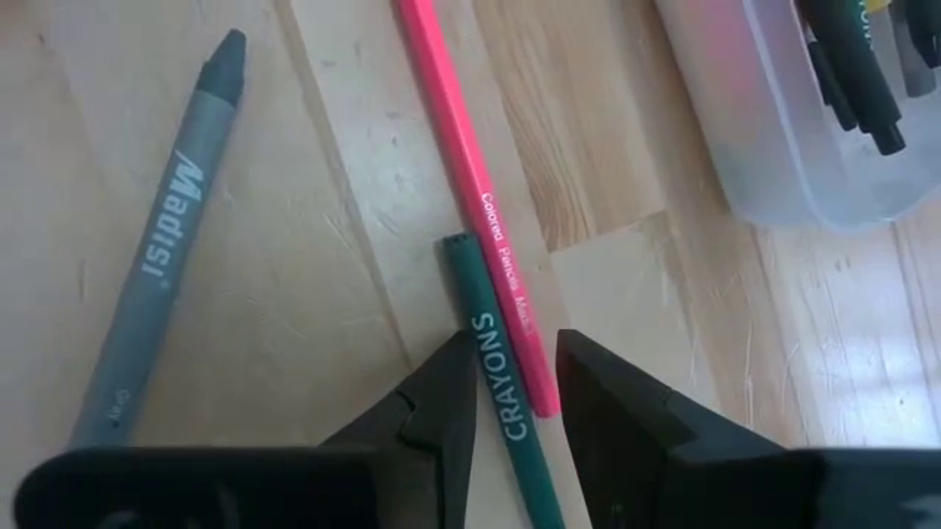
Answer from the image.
To make the grey crayon at (162, 257) bump the green crayon at (507, 385) by a sideways shove, should the shove go rightward or leftward, as the camera sees it?
[A] rightward
[B] leftward
[A]
Held up as a printed transparency and seen from its printed side, which side of the green crayon at (507, 385) would the grey crayon at (162, 257) be on, left or right?
[A] right
[B] left
[B]
